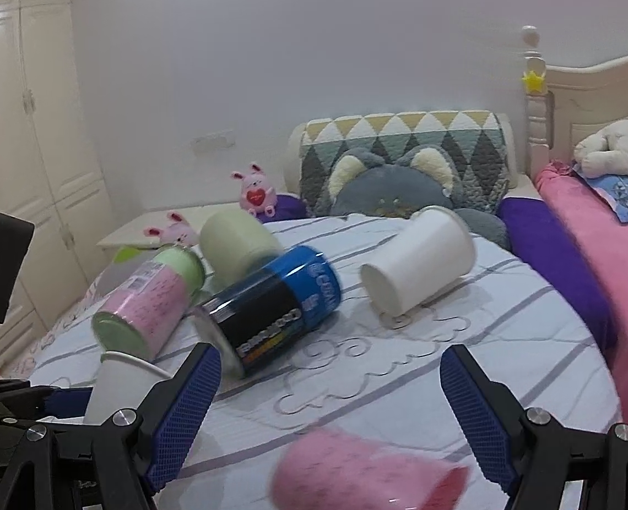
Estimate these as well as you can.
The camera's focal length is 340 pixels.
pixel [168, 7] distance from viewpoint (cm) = 115.0
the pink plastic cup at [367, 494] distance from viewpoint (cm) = 10.1
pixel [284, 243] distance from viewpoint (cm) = 44.7
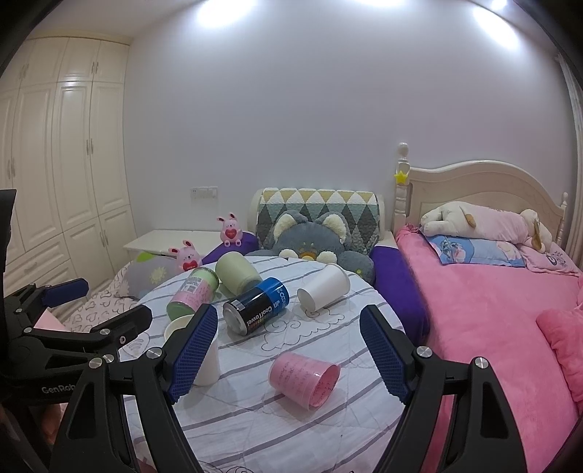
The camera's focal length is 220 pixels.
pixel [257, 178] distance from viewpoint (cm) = 137.7
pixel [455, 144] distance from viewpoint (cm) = 95.2
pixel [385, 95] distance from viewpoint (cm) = 96.2
